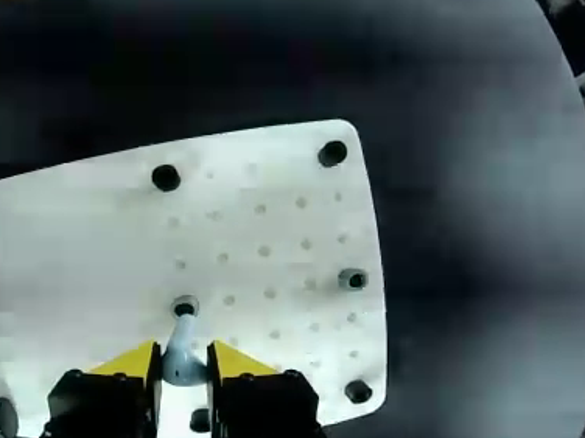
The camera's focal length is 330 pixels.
**Question:** In this image, which is closer: the spot at (427,121) or the spot at (92,252)?
**Answer:** spot at (92,252)

**Question:** Camera distance of the spot at (25,401)? (Unit: cm) Roughly is fine.
**Answer:** 12

**Question:** Compute the depth of the spot at (44,401) in camera coordinates. (Unit: cm) Roughly is fine.
**Answer:** 12

**Question:** From where this photo was taken, how far away is the spot at (448,238)? (Unit: cm) Roughly is fine.
**Answer:** 19

**Question:** Not the pixel distance, the real one: how far is the spot at (25,401) from the spot at (274,89)? (Unit: cm) Roughly is fine.
**Answer:** 23

